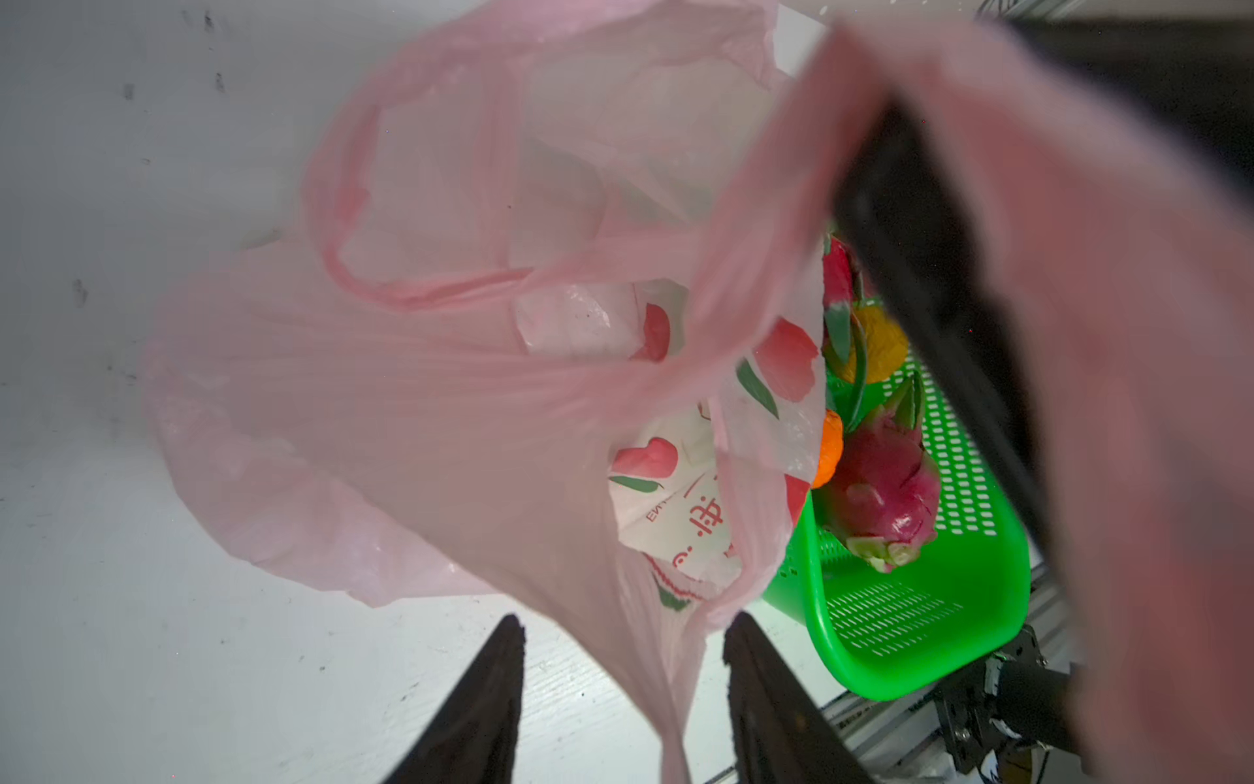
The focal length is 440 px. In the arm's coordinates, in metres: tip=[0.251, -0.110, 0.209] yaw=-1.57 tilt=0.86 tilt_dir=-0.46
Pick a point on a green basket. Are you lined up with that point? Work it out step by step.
Green basket: pixel (915, 651)
Where the gripper would land, going straight down: (473, 565)
Gap right in the image ~ 0.291 m
Gap up in the image ~ -0.062 m
Image right, in the arm's axes = (cos(yaw), sin(yaw)) = (cos(-1.57), sin(-1.57)) = (0.001, -1.000)
Image up, in the arm's axes = (-sin(yaw), cos(yaw)) = (1.000, 0.001)
Move = gap right * image right + gap up * image up = 0.291 * (0.001, -1.000) + (-0.062) * (1.000, 0.001) = (-0.062, -0.291) m
New position = tip + move = (0.251, -0.110) + (-0.062, -0.291) = (0.189, -0.401) m
Distance to move = sqrt((-0.062)**2 + (-0.291)**2) = 0.298 m
Lined up (within 0.02 m)? 0.298 >= 0.02, so no
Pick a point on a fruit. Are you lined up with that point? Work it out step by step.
Fruit: pixel (881, 474)
Where the gripper would land, going straight down: (473, 565)
Gap right in the image ~ 0.289 m
Gap up in the image ~ 0.051 m
Image right, in the arm's axes = (cos(yaw), sin(yaw)) = (cos(-1.57), sin(-1.57)) = (0.001, -1.000)
Image up, in the arm's axes = (-sin(yaw), cos(yaw)) = (1.000, 0.001)
Move = gap right * image right + gap up * image up = 0.289 * (0.001, -1.000) + 0.051 * (1.000, 0.001) = (0.051, -0.289) m
New position = tip + move = (0.251, -0.110) + (0.051, -0.289) = (0.302, -0.399) m
Distance to move = sqrt(0.051**2 + (-0.289)**2) = 0.293 m
Lined up (within 0.02 m)? 0.293 >= 0.02, so no
